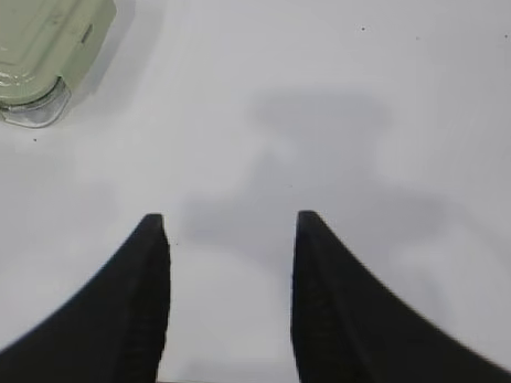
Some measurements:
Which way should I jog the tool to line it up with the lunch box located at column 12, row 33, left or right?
left
